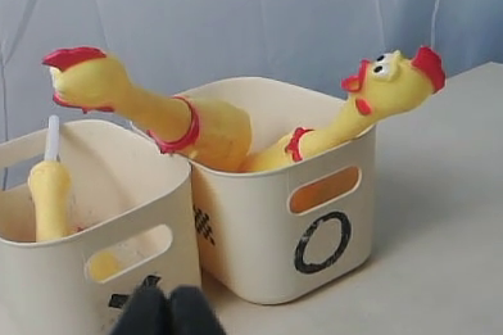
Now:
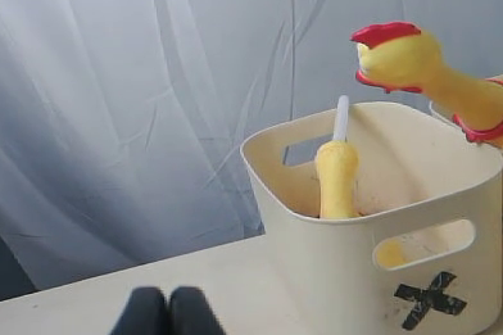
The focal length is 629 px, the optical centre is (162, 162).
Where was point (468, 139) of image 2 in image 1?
[161, 150]
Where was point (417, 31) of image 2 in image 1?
[102, 55]
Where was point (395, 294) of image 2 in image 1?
[109, 304]
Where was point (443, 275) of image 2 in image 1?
[149, 278]
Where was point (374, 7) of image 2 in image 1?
[75, 29]
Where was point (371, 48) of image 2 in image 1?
[62, 71]
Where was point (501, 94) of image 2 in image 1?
[182, 108]
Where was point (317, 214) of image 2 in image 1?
[32, 237]
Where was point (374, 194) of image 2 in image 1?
[90, 208]
